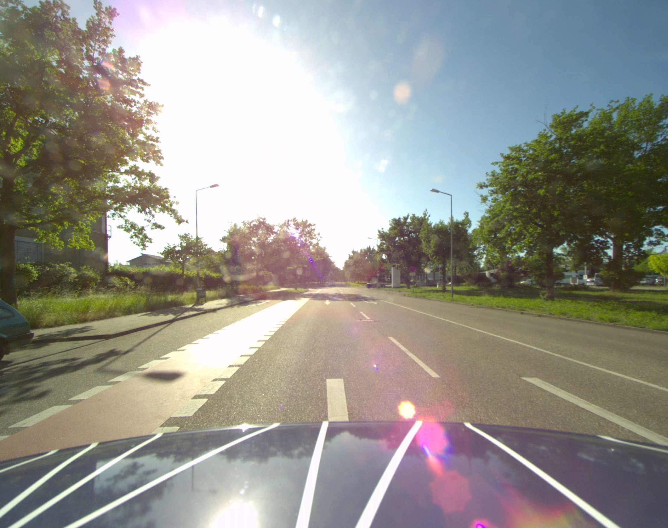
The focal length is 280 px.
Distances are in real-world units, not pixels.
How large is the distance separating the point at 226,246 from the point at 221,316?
29.7 metres

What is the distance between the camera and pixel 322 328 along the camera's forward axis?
947 cm

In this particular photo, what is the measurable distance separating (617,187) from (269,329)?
17.0 metres

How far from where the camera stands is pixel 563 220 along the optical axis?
468 inches

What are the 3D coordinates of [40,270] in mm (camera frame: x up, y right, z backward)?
(-403, -17716, -16115)

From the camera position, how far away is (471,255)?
43746 mm

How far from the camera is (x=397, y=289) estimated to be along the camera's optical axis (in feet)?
131

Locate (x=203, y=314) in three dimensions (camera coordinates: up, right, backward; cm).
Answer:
(-269, -697, -1431)

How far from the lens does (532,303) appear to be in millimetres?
16088

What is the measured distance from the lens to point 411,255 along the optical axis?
3645cm

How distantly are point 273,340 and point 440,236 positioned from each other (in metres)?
25.8

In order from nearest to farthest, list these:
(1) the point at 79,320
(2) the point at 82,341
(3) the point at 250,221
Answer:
(2) the point at 82,341
(1) the point at 79,320
(3) the point at 250,221

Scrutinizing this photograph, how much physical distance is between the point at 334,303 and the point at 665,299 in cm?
1943

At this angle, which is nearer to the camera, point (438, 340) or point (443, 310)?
point (438, 340)

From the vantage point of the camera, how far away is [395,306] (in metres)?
17.4

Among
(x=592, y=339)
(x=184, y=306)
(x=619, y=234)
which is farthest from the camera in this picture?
(x=184, y=306)

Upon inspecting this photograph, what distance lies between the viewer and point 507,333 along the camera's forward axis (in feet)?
28.7

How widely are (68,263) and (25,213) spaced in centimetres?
1433

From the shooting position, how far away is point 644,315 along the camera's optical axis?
998 centimetres

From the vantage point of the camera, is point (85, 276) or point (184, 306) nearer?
point (184, 306)

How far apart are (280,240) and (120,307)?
33194 millimetres

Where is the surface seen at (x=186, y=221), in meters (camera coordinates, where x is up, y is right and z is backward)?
(2.39, -8.42, -15.64)

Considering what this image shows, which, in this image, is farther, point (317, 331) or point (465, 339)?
point (317, 331)
